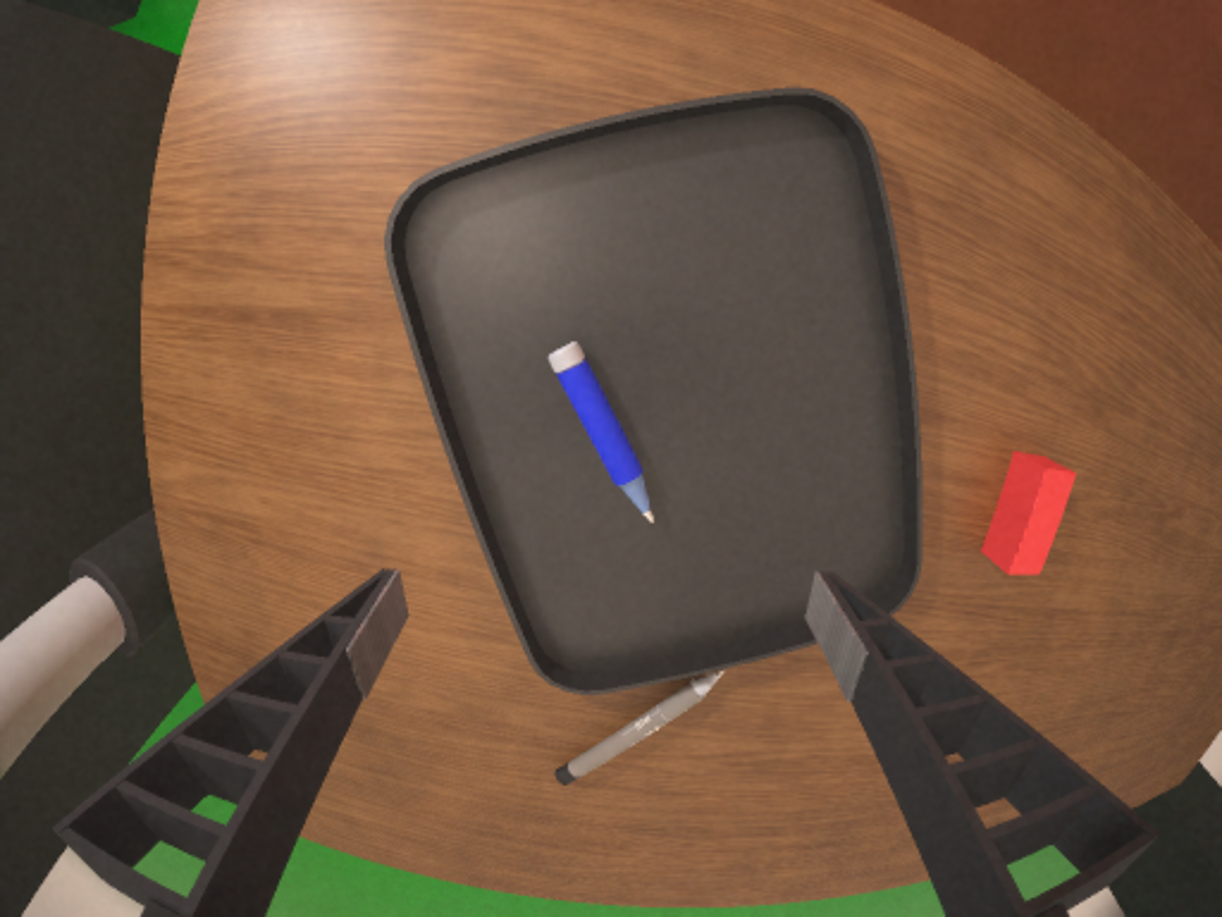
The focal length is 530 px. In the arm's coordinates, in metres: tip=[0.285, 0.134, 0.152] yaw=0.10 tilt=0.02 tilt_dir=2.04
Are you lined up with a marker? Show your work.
Marker: at (600, 423)
Spot straight below the gripper: (609, 462)
Gap right in the image ≈ -0.003 m
Gap up in the image ≈ 0.017 m
Image right, in the arm's axes = (cos(yaw), sin(yaw)) = (cos(0.10), sin(0.10)) = (0.995, 0.100)
Image up, in the arm's axes = (-sin(yaw), cos(yaw)) = (-0.100, 0.995)
Move = gap right × image right + gap up × image up = -0.003 × (0.995, 0.100) + 0.017 × (-0.100, 0.995) = (-0.005, 0.017) m
New position = tip + move = (0.285, 0.134) + (-0.005, 0.017) = (0.280, 0.151) m
Length of the move = √((-0.005)² + 0.017²) = 0.018 m
Lined up (within 0.02 m)? 0.018 < 0.02, so yes
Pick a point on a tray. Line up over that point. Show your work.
Tray: at (700, 366)
Spot straight below the gripper: (609, 462)
Gap right in the image ≈ 0.040 m
Gap up in the image ≈ 0.040 m
Image right, in the arm's axes = (cos(yaw), sin(yaw)) = (cos(0.10), sin(0.10)) = (0.995, 0.100)
Image up, in the arm's axes = (-sin(yaw), cos(yaw)) = (-0.100, 0.995)
Move = gap right × image right + gap up × image up = 0.040 × (0.995, 0.100) + 0.040 × (-0.100, 0.995) = (0.036, 0.044) m
New position = tip + move = (0.285, 0.134) + (0.036, 0.044) = (0.321, 0.178) m
Length of the move = √(0.036² + 0.044²) = 0.057 m
Already lined up (within 0.02 m)? 0.057 ≥ 0.02, so no
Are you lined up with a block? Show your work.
Block: at (1027, 514)
Spot straight below the gripper: (609, 462)
Gap right in the image ≈ 0.231 m
Gap up in the image ≈ -0.024 m
Image right, in the arm's axes = (cos(yaw), sin(yaw)) = (cos(0.10), sin(0.10)) = (0.995, 0.100)
Image up, in the arm's axes = (-sin(yaw), cos(yaw)) = (-0.100, 0.995)
Move = gap right × image right + gap up × image up = 0.231 × (0.995, 0.100) + (-0.024) × (-0.100, 0.995) = (0.232, -0.001) m
New position = tip + move = (0.285, 0.134) + (0.232, -0.001) = (0.517, 0.133) m
Length of the move = √(0.232² + (-0.001)²) = 0.232 m
Lined up (within 0.02 m)? 0.232 ≥ 0.02, so no
